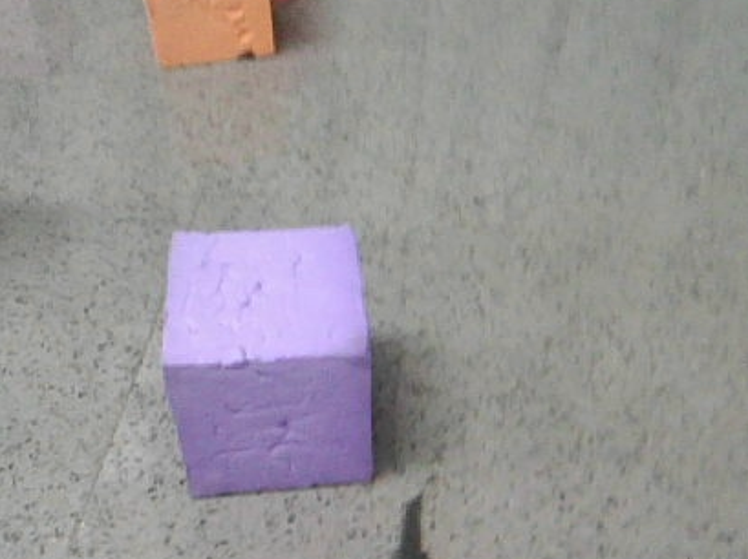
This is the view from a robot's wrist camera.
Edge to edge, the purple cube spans 5.7 centimeters.
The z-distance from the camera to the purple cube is 25.2 centimeters.
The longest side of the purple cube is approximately 8.2 centimeters.
